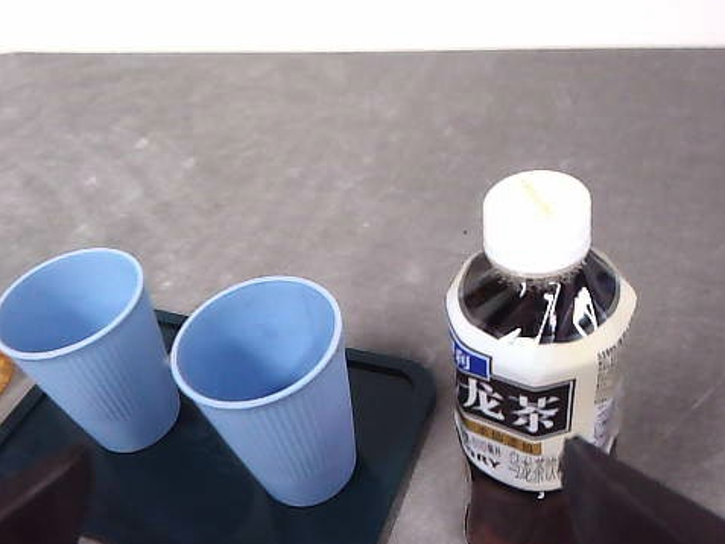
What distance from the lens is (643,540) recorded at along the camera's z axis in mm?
96

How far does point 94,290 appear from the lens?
39.5cm

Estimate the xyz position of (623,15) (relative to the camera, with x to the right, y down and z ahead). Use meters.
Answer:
(0.237, -0.233, 0.649)

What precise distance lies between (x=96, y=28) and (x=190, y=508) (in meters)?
0.689

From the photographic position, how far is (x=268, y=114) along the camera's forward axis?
0.683 metres

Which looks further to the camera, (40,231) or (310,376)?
(40,231)

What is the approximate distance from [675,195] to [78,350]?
1.348 ft

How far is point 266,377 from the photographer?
372 mm

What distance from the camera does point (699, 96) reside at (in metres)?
0.585

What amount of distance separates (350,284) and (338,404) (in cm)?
17.3

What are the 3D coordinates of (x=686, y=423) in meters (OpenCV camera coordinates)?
(0.171, 0.080, 0.371)

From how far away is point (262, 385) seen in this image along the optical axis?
0.372m

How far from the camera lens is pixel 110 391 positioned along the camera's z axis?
0.362m

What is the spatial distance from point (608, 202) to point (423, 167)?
0.150 m

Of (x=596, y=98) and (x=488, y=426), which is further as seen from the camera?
(x=596, y=98)

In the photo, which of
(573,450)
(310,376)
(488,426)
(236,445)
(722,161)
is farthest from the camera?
(722,161)

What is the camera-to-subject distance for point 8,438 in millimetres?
426
